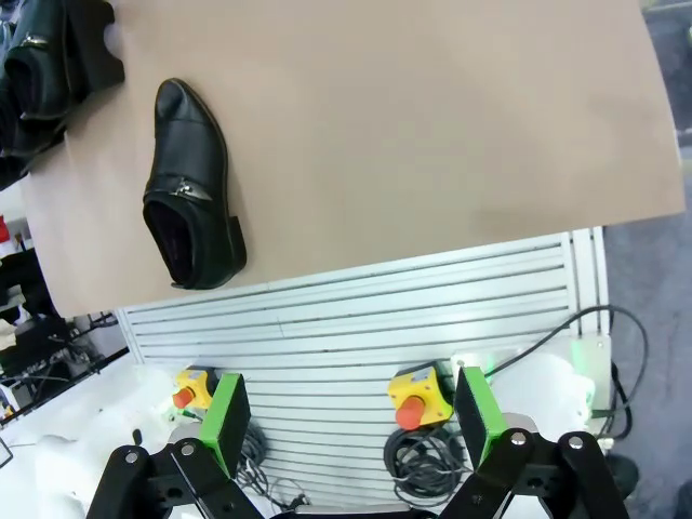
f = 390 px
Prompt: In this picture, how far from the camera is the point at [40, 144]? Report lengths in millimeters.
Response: 500

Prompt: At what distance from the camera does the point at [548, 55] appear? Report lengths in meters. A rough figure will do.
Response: 0.29

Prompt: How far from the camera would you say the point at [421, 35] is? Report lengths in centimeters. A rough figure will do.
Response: 33

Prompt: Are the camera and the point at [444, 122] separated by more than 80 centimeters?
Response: no

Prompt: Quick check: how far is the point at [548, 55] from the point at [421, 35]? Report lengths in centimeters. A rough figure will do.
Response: 13

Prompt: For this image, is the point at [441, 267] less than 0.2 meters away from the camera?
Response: no

